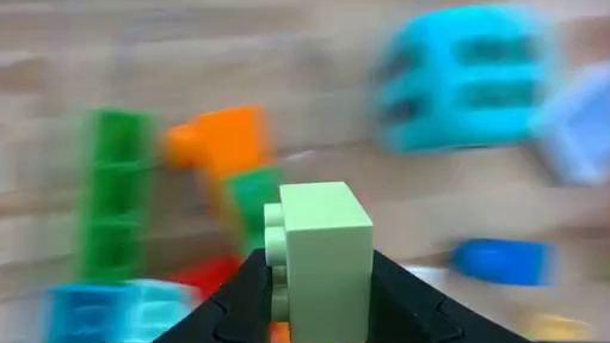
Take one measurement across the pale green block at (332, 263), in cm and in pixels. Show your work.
Physical size: about 2.5 cm
Edges: (270, 267), (373, 262)
Apparent size = sqrt((373 - 270)^2 + (267 - 262)^2) = 103 px
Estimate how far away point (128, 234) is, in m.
0.217
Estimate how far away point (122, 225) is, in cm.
21.4
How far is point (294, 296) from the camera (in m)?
0.088
